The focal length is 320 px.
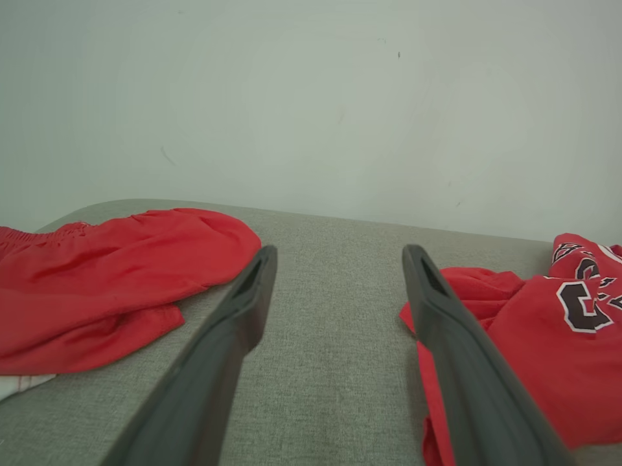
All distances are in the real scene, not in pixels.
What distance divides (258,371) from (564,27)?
679 millimetres

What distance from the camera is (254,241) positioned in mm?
316

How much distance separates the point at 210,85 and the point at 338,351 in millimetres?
501

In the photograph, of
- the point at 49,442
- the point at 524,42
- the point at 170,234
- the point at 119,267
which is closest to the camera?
the point at 49,442

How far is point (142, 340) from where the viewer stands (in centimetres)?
21.1

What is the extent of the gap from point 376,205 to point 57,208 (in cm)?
64.1

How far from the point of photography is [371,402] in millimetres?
190

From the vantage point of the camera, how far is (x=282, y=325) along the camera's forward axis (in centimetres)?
23.8

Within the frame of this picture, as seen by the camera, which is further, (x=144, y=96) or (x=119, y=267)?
(x=144, y=96)

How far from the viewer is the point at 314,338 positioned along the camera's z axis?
229 mm

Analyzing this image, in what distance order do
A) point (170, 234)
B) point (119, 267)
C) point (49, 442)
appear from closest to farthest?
point (49, 442) → point (119, 267) → point (170, 234)

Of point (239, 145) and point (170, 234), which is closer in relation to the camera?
point (170, 234)

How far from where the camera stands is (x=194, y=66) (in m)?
0.531

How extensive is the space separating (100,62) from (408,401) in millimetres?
668

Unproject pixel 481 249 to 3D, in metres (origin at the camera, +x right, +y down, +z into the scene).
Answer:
(0.225, 0.022, 0.391)

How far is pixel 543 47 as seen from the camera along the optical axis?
48.2 cm

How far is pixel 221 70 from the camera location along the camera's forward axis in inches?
20.91

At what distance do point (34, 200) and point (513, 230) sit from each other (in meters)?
0.977

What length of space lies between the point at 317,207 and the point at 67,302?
0.456 metres

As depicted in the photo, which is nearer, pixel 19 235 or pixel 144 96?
pixel 19 235

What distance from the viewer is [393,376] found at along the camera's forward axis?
0.206 m

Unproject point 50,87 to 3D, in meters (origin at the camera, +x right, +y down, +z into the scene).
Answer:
(-0.449, -0.252, 0.553)

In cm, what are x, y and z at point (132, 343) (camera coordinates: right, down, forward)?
(-11.9, 7.4, 20.8)
